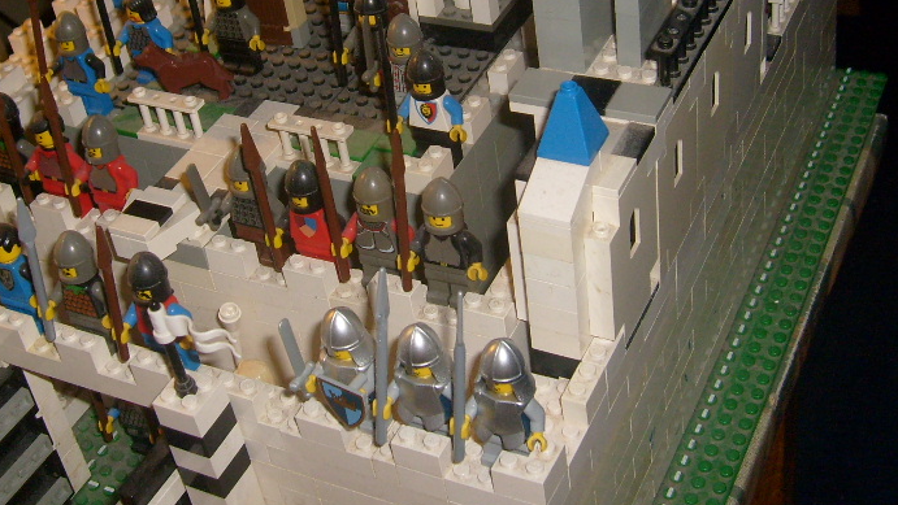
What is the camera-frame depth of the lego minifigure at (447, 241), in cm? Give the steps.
Edges: (432, 180), (462, 294)
Physical size across the view: about 3.8 cm
Size in the image = sqrt((462 - 432)^2 + (294 - 180)^2) = 118 px
Focal length: about 1340 px
Distance from the camera = focal length * physical size / size in the image = 1340 * 3.8 / 118 = 43.2 cm
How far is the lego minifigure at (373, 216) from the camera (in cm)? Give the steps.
Edges: (364, 166), (371, 278)
Physical size across the view: about 3.7 cm
Size in the image = sqrt((371 - 364)^2 + (278 - 166)^2) = 112 px
Distance from the camera = focal length * physical size / size in the image = 1340 * 3.7 / 112 = 44.3 cm
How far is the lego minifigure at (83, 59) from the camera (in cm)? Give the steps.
Edges: (57, 16), (108, 115)
Physical size across the view: about 4.4 cm
Size in the image = sqrt((108 - 57)^2 + (115 - 16)^2) = 111 px
Distance from the camera = focal length * physical size / size in the image = 1340 * 4.4 / 111 = 53.1 cm
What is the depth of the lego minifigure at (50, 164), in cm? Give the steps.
Edges: (40, 113), (82, 216)
Physical size across the view: about 4.2 cm
Size in the image = sqrt((82 - 40)^2 + (216 - 113)^2) = 111 px
Distance from the camera = focal length * physical size / size in the image = 1340 * 4.2 / 111 = 50.7 cm
